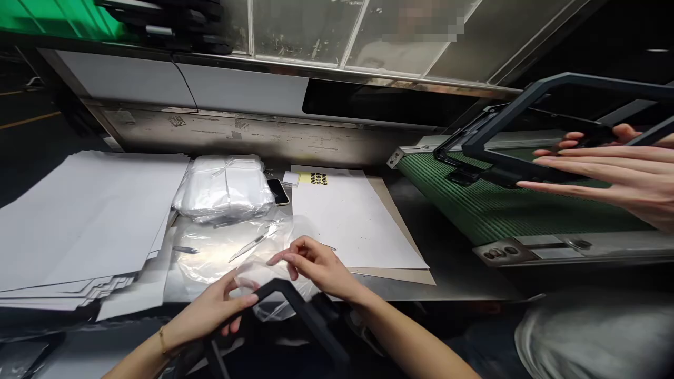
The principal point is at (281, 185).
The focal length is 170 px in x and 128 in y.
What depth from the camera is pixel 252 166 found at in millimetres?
555

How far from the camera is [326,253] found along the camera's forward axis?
204 mm

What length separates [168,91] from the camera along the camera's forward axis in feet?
1.465

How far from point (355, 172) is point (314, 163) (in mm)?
186

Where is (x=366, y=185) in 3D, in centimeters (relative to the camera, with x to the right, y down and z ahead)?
(32.5, -0.1, 64.0)

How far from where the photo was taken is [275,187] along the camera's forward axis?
575 millimetres

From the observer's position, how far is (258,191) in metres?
0.477

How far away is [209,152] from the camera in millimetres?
651

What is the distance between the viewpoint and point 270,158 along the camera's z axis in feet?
2.163

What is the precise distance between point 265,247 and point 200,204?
0.220 meters

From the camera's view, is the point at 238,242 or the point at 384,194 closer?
the point at 238,242

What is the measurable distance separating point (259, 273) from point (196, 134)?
0.586 meters

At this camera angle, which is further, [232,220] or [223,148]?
[223,148]

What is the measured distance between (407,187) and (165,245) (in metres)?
0.844

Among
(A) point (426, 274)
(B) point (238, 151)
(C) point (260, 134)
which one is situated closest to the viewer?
(A) point (426, 274)

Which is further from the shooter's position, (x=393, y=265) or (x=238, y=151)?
(x=238, y=151)

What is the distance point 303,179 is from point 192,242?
440 mm

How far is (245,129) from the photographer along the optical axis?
0.561 metres

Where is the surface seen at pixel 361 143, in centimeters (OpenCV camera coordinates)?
(29.4, -21.1, 61.8)

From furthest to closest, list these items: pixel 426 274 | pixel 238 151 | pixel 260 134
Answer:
1. pixel 238 151
2. pixel 260 134
3. pixel 426 274

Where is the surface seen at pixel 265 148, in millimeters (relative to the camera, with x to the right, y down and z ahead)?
(-60, -189, 626)

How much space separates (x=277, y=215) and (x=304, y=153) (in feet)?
1.144

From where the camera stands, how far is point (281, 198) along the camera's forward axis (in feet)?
1.747
